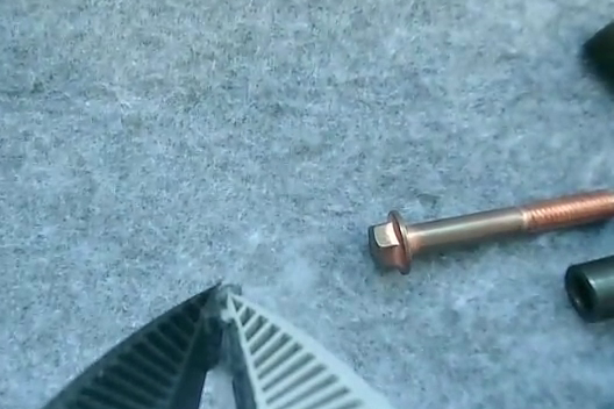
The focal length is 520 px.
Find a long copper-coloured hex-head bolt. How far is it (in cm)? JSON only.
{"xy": [395, 243], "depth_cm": 16.1}
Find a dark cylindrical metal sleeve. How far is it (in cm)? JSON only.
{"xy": [588, 281], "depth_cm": 15.3}
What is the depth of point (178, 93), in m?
0.19
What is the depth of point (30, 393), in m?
0.19
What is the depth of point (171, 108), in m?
0.19
